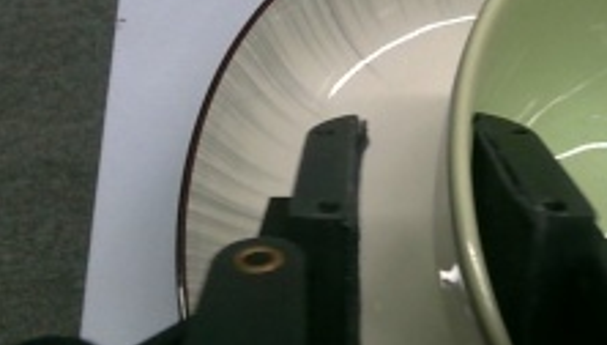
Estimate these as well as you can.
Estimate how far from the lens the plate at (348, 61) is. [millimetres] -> roughly 151 millimeters
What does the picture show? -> A black gripper has one finger on each side of the rim of a green bowl, above a pale plate with a dark rim on a white sheet.
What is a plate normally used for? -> A plate is normally used for serving and eating food.
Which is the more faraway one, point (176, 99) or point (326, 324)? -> point (176, 99)
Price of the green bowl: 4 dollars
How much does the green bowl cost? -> The green bowl costs 4 dollars.
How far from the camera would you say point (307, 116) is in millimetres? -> roughly 145 millimeters
